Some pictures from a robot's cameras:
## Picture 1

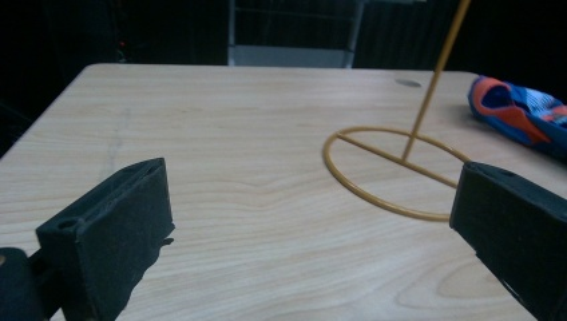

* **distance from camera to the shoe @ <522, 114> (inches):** 14.0
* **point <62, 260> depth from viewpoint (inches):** 2.1
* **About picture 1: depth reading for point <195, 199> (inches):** 8.6
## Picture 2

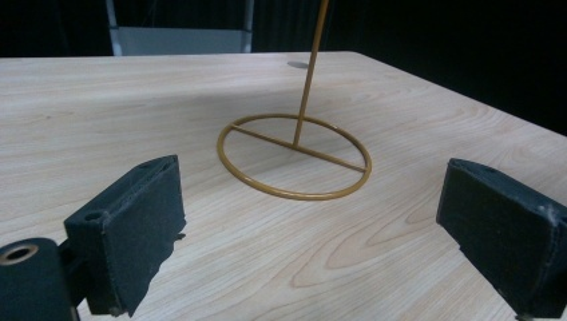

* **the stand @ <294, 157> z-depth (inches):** 11.6
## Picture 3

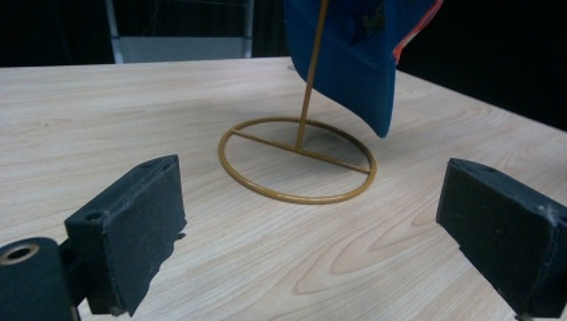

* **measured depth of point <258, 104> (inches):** 15.7
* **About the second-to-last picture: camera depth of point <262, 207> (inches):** 9.0
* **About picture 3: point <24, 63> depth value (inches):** 56.8
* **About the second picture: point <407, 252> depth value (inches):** 8.3
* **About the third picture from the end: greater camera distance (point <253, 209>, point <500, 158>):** point <500, 158>
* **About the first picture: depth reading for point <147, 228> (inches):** 3.0
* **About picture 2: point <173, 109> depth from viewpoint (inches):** 13.7
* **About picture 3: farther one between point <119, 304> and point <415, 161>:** point <415, 161>
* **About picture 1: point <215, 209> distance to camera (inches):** 8.3
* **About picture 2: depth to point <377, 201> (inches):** 10.1
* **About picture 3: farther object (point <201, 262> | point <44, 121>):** point <44, 121>
